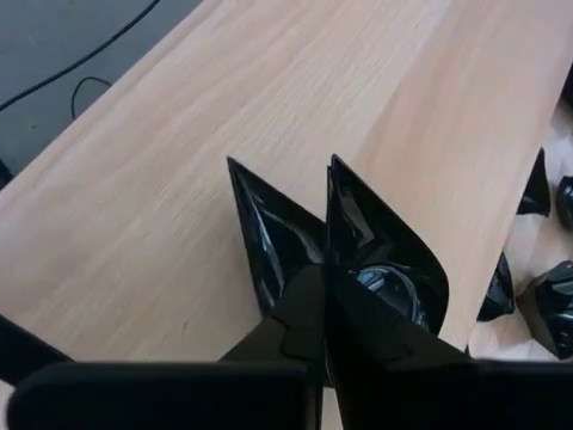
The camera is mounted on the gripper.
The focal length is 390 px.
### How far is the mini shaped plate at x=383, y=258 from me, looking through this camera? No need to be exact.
Relative to the camera, the mini shaped plate at x=383, y=258 sits at a depth of 0.12 m.

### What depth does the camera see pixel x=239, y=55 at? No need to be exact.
The camera sees pixel x=239, y=55 at a depth of 0.16 m.

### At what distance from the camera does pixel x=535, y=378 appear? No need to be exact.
In this image, the depth of pixel x=535, y=378 is roughly 0.03 m.

